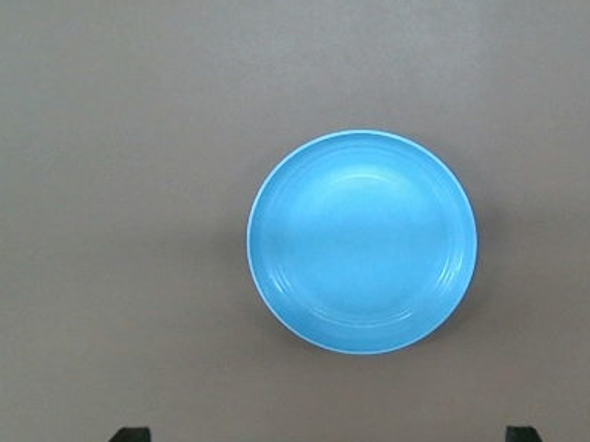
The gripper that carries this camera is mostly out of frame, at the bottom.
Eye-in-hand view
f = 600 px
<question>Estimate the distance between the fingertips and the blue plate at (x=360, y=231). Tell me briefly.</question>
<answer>About 373 millimeters from the blue plate at (x=360, y=231).</answer>
